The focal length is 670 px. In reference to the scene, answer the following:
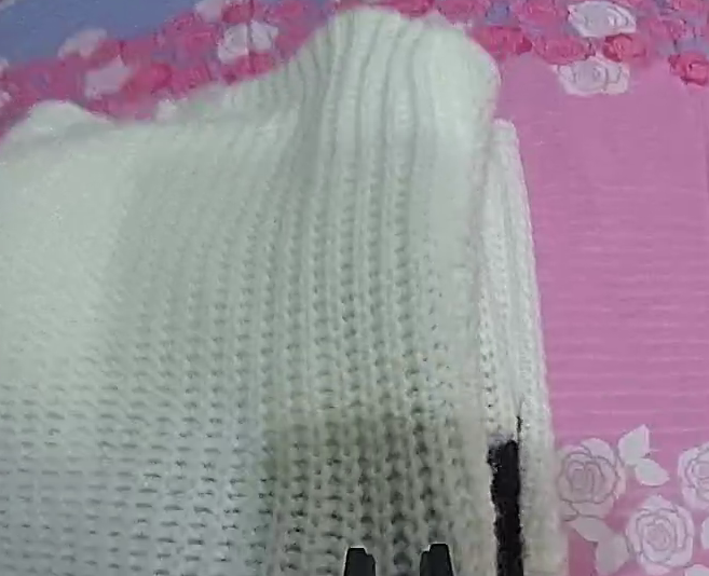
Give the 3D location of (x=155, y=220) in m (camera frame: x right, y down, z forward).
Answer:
(-0.061, -0.022, 0.202)

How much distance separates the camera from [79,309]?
0.608ft

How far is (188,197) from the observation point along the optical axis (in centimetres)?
20.5

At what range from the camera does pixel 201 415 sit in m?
0.155

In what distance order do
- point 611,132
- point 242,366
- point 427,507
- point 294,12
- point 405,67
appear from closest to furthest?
1. point 427,507
2. point 242,366
3. point 405,67
4. point 611,132
5. point 294,12

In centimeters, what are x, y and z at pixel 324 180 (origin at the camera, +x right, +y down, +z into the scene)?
(-0.8, -2.9, 18.1)

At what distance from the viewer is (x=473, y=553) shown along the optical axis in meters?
0.122

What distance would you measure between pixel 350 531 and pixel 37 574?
89mm

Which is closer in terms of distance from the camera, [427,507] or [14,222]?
[427,507]

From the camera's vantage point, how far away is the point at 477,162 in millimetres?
177

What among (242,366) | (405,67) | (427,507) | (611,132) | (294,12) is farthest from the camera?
(294,12)

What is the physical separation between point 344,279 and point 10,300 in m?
0.112

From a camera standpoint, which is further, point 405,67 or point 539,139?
point 539,139

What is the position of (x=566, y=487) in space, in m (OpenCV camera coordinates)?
(0.067, 0.062, 0.197)

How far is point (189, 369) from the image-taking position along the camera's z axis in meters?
0.163

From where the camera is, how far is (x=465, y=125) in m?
0.183

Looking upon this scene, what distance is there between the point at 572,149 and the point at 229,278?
176 mm

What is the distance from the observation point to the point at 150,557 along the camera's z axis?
142 millimetres

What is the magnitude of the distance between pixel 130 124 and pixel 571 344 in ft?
0.612

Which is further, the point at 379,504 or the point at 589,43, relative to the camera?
the point at 589,43

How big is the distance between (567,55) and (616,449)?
0.214 m

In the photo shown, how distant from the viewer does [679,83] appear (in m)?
0.299

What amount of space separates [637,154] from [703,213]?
0.135ft
